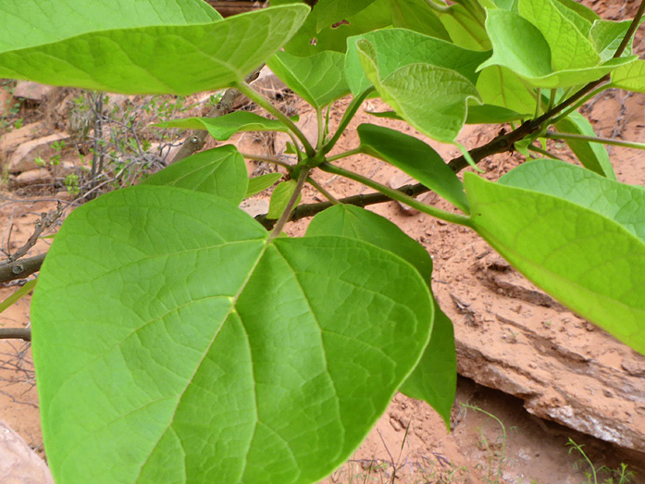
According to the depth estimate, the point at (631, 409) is 1.262 m from the camera.
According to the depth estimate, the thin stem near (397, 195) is 0.307 m from the camera.
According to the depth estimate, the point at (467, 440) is 1.443 m from the camera.
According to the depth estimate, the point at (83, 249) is 0.247 m from the camera.
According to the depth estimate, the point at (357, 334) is 0.235 m from the camera.
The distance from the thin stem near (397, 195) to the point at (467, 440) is 1.267 m.
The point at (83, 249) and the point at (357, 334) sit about 0.091 m from each other.
